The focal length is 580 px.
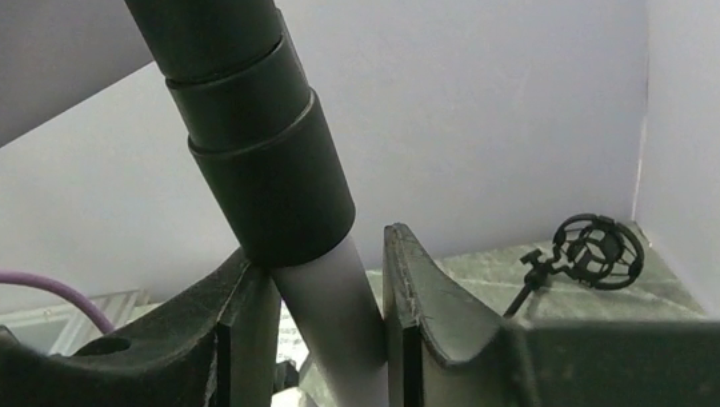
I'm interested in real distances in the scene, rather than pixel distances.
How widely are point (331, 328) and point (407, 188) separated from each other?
0.664 metres

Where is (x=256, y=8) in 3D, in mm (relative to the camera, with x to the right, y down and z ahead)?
(-15, -29, 84)

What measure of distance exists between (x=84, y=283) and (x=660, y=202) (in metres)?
0.797

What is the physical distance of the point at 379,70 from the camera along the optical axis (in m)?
0.693

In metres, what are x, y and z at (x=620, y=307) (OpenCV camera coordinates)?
(0.295, 0.117, 0.663)

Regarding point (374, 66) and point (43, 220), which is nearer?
point (374, 66)

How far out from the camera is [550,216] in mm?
808

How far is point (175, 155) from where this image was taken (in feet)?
2.438

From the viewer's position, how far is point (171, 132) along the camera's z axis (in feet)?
2.385

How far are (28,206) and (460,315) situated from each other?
835 mm

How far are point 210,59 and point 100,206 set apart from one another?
767 mm

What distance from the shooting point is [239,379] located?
0.278 ft

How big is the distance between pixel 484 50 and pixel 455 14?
5.8 cm

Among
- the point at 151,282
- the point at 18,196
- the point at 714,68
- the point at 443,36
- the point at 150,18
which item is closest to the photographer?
the point at 150,18

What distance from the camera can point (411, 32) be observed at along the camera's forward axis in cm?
67.1

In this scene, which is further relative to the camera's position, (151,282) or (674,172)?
(151,282)

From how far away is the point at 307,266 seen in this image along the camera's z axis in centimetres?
10.8

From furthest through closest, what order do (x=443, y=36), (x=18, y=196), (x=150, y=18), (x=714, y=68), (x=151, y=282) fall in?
1. (x=151, y=282)
2. (x=18, y=196)
3. (x=443, y=36)
4. (x=714, y=68)
5. (x=150, y=18)

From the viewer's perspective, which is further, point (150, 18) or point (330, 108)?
point (330, 108)

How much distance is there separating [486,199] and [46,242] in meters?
0.613

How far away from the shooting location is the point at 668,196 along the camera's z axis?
0.706 m

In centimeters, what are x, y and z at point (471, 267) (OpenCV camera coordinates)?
(14.7, 8.3, 77.3)

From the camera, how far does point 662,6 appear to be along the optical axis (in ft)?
2.081
